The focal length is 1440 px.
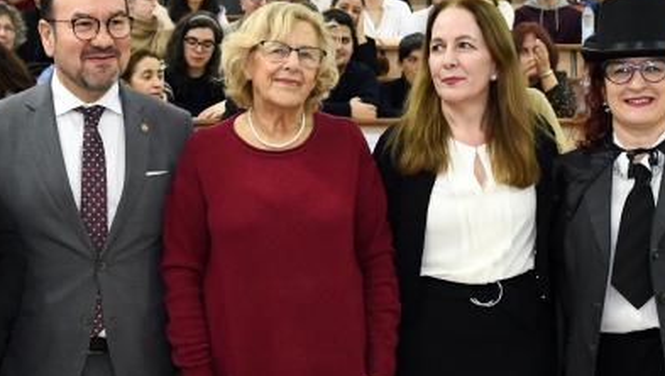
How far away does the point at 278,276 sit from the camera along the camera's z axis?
10.1 feet

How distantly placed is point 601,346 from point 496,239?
0.33 metres

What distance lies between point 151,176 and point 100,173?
112 millimetres

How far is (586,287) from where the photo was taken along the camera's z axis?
3.14 meters

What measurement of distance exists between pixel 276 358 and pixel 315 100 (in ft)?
1.96

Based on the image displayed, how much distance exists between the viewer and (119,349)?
3120mm

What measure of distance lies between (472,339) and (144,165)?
82 centimetres

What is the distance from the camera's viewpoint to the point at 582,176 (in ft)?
10.6

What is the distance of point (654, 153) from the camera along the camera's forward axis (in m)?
3.21

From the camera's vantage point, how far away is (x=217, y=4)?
8.76 meters

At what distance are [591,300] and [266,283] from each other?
704mm

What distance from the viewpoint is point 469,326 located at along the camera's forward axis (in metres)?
3.17

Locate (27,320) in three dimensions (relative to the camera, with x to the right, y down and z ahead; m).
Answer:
(-0.66, 0.29, 3.13)

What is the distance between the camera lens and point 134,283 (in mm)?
3150

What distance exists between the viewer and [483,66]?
3.25 m

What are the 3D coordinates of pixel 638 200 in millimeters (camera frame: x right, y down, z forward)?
(674, 28, 3174)

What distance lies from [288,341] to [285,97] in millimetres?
527

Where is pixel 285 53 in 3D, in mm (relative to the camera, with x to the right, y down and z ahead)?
(-104, -294, 3131)
